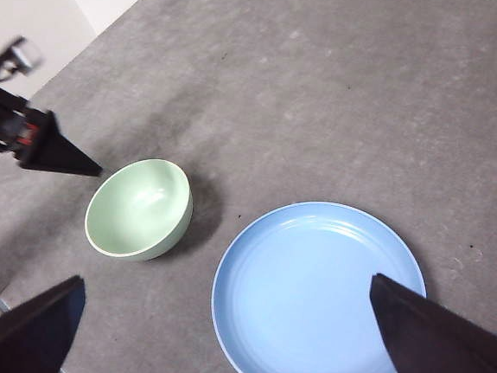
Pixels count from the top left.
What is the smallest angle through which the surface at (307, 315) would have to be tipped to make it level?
2°
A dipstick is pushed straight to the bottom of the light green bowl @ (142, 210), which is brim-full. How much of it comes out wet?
4.8 centimeters
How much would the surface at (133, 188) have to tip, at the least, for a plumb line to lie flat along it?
34°
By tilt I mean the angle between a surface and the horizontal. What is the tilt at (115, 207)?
51°
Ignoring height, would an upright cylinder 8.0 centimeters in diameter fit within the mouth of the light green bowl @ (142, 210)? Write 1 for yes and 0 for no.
1
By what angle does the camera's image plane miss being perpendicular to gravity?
39°
